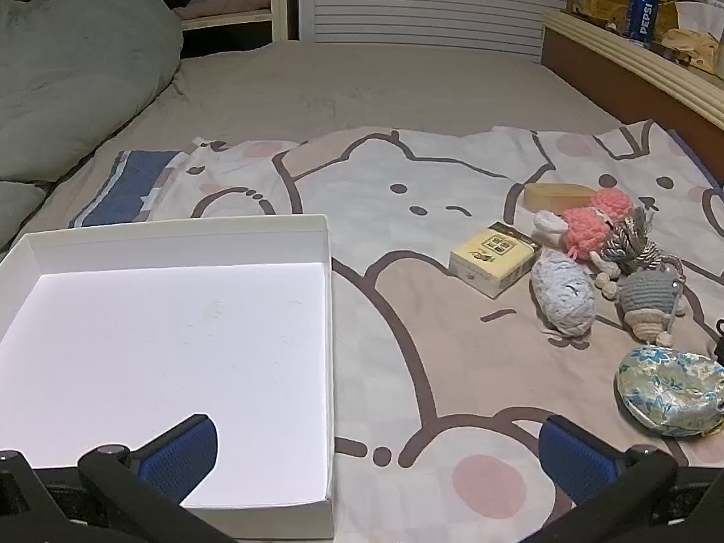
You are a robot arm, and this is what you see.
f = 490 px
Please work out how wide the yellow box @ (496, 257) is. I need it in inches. Approximately 2.2 in.
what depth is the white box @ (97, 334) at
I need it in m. Around 0.364 m.
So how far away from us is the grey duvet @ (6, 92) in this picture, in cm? Close to 58.6 cm.
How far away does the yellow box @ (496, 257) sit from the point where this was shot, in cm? I'd say 41.3 cm.
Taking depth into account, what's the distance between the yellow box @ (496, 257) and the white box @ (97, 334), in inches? 13.7 in
